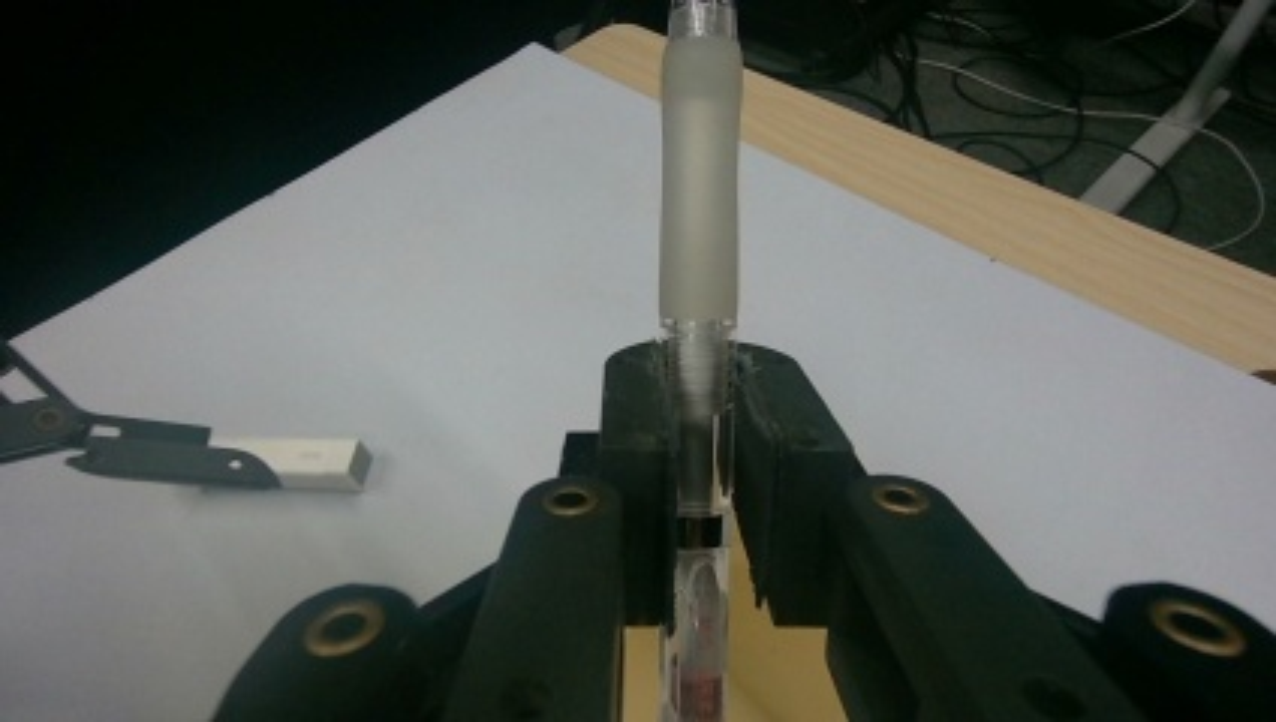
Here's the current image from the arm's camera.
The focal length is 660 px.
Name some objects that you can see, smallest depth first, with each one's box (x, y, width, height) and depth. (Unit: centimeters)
1. white paper sheet: [0, 48, 1276, 674]; 37.9 cm
2. black cable: [933, 126, 156, 51]; 135.4 cm
3. black cable: [1086, 42, 103, 54]; 142.9 cm
4. black cable: [897, 33, 36, 105]; 162.1 cm

